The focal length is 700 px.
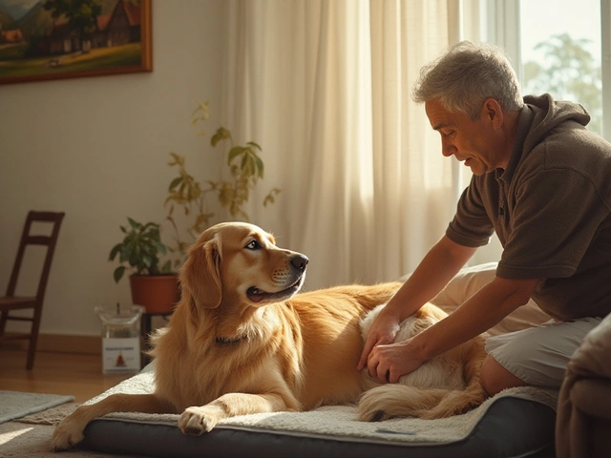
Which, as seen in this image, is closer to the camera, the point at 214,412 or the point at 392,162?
the point at 214,412

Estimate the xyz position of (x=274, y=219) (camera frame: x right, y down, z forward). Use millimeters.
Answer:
(-166, -49, 3727)

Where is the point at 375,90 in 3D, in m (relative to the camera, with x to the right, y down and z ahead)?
(0.35, -0.69, 3.44)

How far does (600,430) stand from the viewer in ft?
4.50

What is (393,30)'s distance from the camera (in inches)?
133

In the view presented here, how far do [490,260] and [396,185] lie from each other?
577 mm

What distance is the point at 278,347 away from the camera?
2.05m

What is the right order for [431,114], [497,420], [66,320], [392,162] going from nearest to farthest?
1. [497,420]
2. [431,114]
3. [392,162]
4. [66,320]

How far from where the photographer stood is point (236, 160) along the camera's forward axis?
371cm

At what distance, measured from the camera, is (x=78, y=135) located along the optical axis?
4.28 meters

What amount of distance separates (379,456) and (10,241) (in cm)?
358

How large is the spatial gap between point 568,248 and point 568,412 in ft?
1.28

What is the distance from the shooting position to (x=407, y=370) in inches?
78.5

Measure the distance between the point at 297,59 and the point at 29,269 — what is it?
7.13ft

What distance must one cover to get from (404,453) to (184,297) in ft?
2.67

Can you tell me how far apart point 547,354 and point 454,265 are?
58 centimetres

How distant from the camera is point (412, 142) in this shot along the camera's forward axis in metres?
3.37

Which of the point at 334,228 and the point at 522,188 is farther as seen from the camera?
the point at 334,228

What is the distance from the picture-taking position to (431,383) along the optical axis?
2.00m

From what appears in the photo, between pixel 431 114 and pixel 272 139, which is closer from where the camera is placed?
pixel 431 114

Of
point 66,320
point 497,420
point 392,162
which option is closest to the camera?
point 497,420

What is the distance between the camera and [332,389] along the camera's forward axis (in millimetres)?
2168

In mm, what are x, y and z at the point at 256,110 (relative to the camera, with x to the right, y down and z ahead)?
(-263, -635, 3719)
